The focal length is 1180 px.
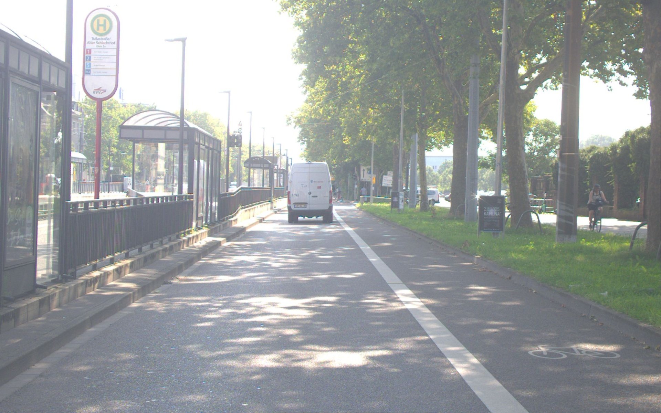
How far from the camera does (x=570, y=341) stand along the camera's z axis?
1143 cm

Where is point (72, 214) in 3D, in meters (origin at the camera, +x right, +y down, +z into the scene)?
(-3.01, 0.14, 13.83)

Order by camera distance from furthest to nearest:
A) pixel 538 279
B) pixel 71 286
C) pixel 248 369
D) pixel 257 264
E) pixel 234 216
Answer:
pixel 234 216 > pixel 257 264 > pixel 538 279 > pixel 71 286 > pixel 248 369

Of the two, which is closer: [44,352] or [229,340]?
[44,352]

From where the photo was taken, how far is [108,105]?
1764 cm

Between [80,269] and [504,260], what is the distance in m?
9.55

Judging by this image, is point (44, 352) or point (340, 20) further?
point (340, 20)

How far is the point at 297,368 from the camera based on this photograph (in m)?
9.64

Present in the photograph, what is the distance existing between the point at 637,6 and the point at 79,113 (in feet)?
67.9

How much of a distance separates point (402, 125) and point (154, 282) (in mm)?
55259

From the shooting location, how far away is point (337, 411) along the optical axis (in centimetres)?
785

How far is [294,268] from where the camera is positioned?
21.2 m

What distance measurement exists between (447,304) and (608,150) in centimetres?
5047

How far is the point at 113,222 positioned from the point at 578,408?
32.3 feet

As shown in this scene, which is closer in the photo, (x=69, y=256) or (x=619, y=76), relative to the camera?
(x=69, y=256)

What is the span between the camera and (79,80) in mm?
14427

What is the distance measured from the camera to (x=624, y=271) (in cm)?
1794

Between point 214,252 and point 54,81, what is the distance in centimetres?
1272

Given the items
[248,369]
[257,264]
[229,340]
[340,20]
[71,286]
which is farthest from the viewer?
[340,20]

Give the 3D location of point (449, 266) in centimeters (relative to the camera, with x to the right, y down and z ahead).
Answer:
(220, 116, 2154)

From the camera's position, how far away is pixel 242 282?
1819 cm

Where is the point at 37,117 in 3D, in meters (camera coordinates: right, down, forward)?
(-2.97, -0.86, 12.05)

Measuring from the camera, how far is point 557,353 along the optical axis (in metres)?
10.6
